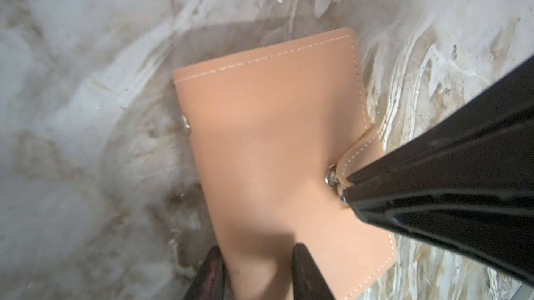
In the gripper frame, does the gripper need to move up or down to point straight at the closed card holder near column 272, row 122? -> It's up in the gripper's frame.
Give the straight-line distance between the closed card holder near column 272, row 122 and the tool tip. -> It measures 50 mm.
